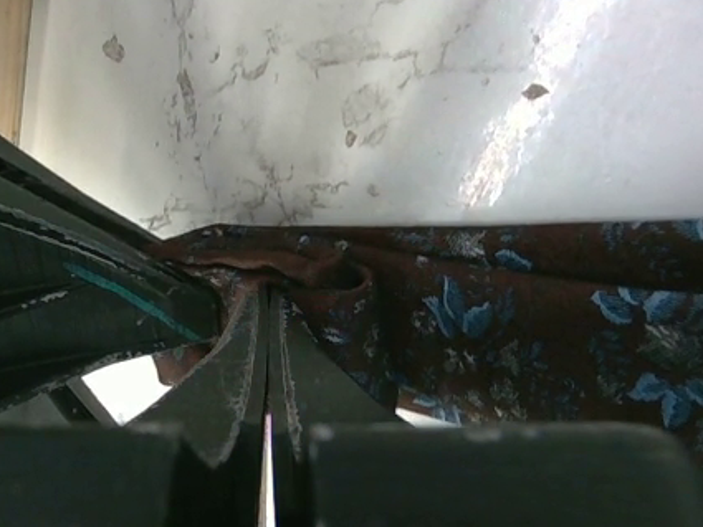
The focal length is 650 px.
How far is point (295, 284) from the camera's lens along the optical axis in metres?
0.143

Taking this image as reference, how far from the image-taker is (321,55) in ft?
0.465

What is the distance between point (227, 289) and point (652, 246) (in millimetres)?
92

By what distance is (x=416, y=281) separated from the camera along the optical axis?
0.444ft

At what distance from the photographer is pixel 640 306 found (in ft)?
0.355

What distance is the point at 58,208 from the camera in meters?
0.136

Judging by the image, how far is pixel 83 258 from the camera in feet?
0.450

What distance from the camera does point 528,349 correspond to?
122mm

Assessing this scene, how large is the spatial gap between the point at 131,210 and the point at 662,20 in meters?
0.158

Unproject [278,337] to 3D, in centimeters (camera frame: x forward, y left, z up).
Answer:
(11.5, 1.3, -1.3)

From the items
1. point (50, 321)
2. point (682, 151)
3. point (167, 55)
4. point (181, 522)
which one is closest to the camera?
point (181, 522)

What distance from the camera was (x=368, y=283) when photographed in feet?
0.451

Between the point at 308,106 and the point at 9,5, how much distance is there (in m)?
0.126

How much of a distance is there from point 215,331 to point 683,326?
103 mm

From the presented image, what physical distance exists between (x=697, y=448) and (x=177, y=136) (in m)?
0.141

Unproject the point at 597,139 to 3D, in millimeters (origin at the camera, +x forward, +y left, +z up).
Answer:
(114, -42, 21)

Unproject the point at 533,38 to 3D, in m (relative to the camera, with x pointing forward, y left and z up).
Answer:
(0.115, -0.032, 0.040)

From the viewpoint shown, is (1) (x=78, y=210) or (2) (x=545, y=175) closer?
(2) (x=545, y=175)

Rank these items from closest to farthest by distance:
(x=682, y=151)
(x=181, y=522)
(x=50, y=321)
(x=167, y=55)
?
1. (x=181, y=522)
2. (x=682, y=151)
3. (x=50, y=321)
4. (x=167, y=55)

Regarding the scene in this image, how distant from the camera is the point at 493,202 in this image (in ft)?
0.422

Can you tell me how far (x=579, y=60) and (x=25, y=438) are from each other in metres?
0.106

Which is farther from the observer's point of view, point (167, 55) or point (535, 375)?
point (167, 55)

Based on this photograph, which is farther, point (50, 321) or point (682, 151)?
point (50, 321)
